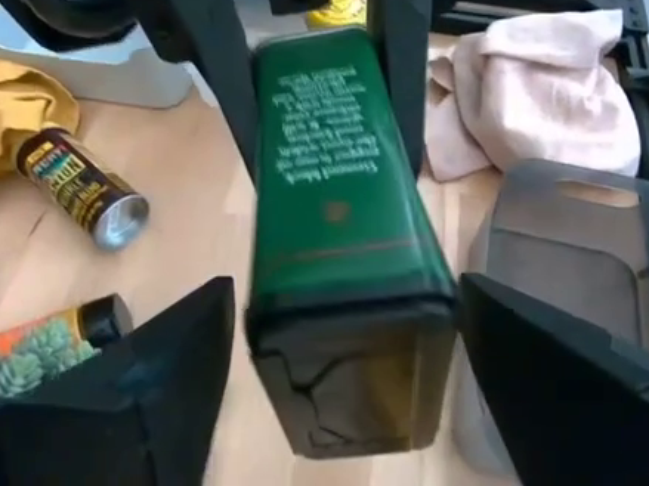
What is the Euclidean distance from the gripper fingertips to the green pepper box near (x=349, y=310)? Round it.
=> 0.04 metres.
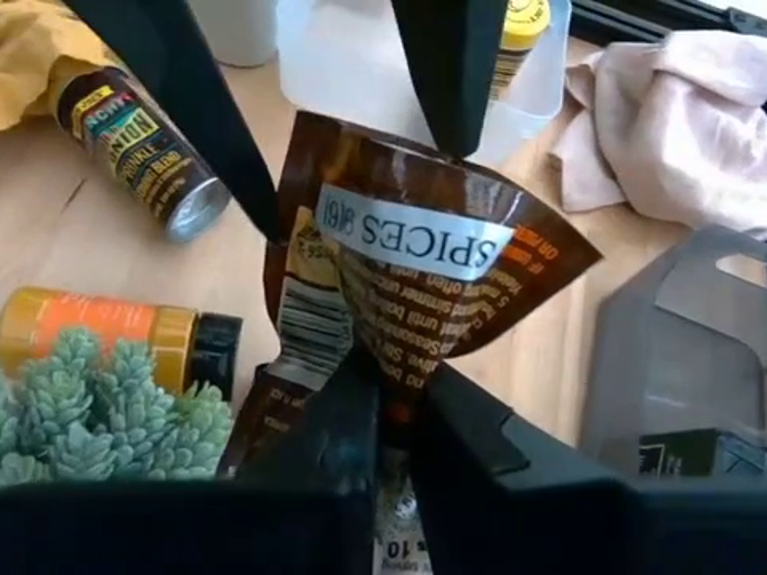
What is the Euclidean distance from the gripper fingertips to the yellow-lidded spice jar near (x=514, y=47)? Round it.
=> 0.26 metres.
